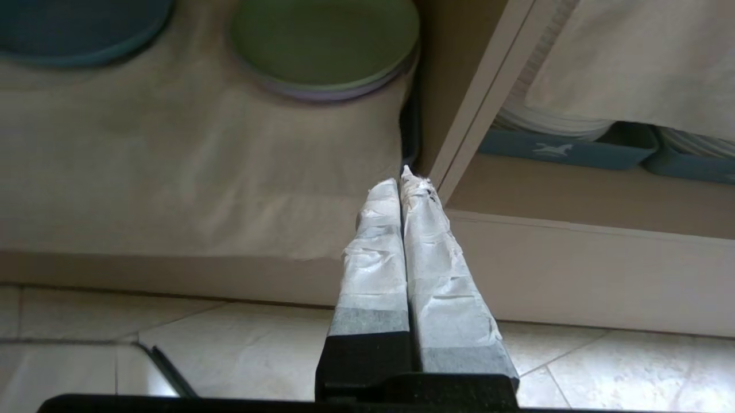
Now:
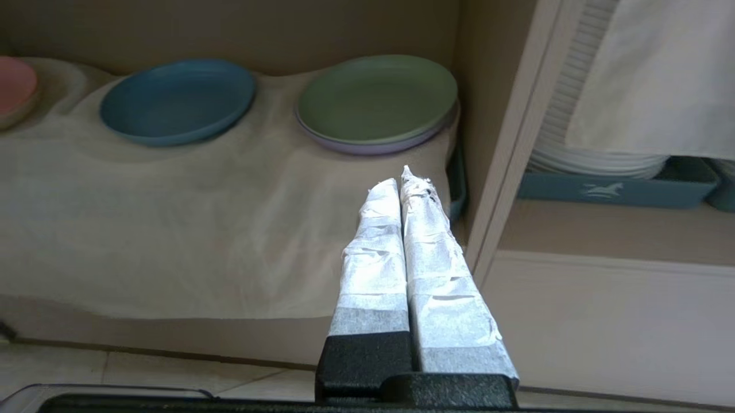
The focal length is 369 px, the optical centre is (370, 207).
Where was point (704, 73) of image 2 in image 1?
[674, 42]
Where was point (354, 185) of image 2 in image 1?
[299, 137]
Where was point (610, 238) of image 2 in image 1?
[552, 199]
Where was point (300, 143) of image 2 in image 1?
[234, 79]
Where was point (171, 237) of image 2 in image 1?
[80, 182]
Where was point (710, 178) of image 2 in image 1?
[651, 144]
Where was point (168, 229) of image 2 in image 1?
[75, 174]
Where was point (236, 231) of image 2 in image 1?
[160, 181]
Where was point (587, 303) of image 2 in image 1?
[520, 254]
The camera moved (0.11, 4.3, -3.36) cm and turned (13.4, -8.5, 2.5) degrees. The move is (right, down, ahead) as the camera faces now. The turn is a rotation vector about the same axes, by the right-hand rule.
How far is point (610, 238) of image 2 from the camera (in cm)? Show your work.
Same point in image 1: (552, 199)
Lens distortion: small
Without the rotation = (552, 199) rotated by (-13.4, 8.5, -2.5) degrees = (633, 280)
Disparity in y = 280 - 238 = 42 px
Pixels from centre = 280 - 207 = 73 px
Depth = (focal length · move down - pixels from centre · move ahead) / disparity = (369 · 4.3 - 73 · (-3.36)) / 42 = (1586.7 - (-245.28)) / 42 = 1831.98 / 42 = 43.6 cm
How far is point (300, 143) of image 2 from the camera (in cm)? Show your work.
Same point in image 1: (234, 79)
Lens distortion: small
Without the rotation = (234, 79) rotated by (-13.4, 8.5, -2.5) degrees = (295, 178)
Disparity in y = 178 - 143 = 35 px
Pixels from centre = 178 - 207 = -29 px
Depth = (focal length · move down - pixels from centre · move ahead) / disparity = (369 · 4.3 - (-29) · (-3.36)) / 35 = (1586.7 - 97.44) / 35 = 1489.26 / 35 = 42.6 cm
